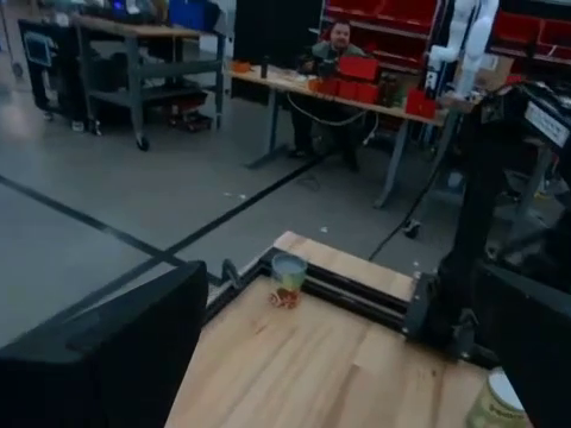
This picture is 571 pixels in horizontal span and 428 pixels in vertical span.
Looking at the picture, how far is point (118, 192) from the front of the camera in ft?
9.96

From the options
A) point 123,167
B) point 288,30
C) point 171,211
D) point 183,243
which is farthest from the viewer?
point 288,30

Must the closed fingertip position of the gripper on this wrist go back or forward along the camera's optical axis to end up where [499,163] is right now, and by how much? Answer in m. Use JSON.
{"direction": "forward", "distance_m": 0.439}

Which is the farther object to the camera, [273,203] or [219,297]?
[273,203]

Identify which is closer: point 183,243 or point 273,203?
point 183,243

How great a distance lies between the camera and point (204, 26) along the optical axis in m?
3.88

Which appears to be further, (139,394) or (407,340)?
(407,340)

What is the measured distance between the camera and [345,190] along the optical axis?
349.7 centimetres

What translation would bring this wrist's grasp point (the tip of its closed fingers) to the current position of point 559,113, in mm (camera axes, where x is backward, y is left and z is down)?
(-303, -292, -134)

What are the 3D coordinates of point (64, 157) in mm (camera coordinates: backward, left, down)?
(-3463, 1900, -488)

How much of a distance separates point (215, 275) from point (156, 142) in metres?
2.25

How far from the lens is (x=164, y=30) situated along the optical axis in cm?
357.3

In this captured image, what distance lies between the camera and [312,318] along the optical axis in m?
0.72

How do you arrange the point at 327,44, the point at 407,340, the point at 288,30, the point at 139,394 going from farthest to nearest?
the point at 288,30 > the point at 327,44 > the point at 407,340 > the point at 139,394

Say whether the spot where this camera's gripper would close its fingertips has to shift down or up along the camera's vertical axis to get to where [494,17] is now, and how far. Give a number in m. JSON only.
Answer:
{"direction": "up", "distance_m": 1.193}

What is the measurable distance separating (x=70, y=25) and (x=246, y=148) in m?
1.93

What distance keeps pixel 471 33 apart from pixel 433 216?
147.0 cm

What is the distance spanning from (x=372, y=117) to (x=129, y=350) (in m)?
3.54

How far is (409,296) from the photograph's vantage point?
0.79m

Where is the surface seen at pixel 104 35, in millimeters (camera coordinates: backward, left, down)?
(-3677, 1668, -1654)

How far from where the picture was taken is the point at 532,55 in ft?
10.74

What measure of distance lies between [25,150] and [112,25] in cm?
132.7

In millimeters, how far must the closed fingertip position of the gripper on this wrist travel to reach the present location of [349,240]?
2669

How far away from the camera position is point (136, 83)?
3.61 meters

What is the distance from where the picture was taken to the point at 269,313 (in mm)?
718

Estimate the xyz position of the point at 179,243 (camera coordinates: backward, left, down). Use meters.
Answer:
(-2.517, 0.675, 0.187)

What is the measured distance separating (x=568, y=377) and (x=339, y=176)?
3763 mm
